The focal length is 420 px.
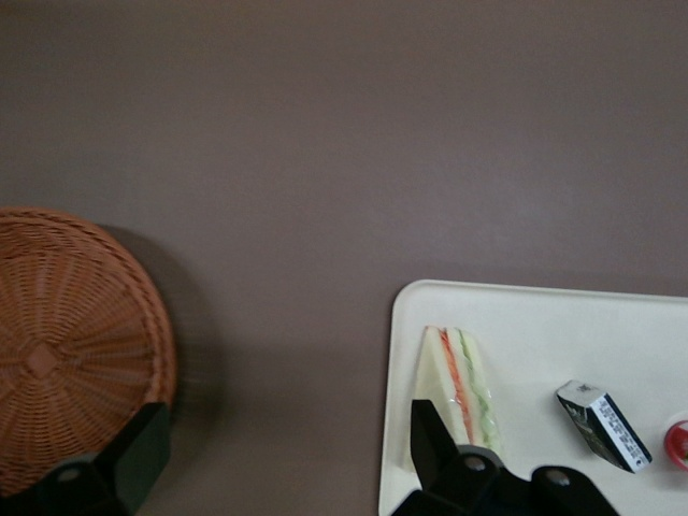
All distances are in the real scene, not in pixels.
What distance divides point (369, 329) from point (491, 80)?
0.950 feet

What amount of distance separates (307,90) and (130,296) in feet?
0.908

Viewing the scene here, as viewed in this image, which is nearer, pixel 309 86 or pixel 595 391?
pixel 595 391

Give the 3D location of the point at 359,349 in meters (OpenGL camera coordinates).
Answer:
(0.013, -0.088, -0.427)

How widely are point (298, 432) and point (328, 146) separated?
29.5cm

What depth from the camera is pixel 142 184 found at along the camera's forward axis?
0.431m

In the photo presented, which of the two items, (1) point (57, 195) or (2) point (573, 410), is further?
(1) point (57, 195)

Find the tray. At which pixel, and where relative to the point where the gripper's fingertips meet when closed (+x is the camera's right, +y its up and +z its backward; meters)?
(559, 323), offset (0.230, -0.009, -0.262)

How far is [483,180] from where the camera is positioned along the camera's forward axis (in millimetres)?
431

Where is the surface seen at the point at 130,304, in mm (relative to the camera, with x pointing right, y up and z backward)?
(-216, -41, -414)

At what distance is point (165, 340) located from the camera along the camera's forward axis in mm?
375

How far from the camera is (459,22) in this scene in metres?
0.436

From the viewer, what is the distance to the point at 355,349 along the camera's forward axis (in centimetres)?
42.7

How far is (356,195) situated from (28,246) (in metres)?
0.332

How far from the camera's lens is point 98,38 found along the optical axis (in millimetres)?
436

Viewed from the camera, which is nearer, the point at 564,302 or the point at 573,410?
the point at 573,410

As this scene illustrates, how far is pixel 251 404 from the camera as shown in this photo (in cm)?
42.5

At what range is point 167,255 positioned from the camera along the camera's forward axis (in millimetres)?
428
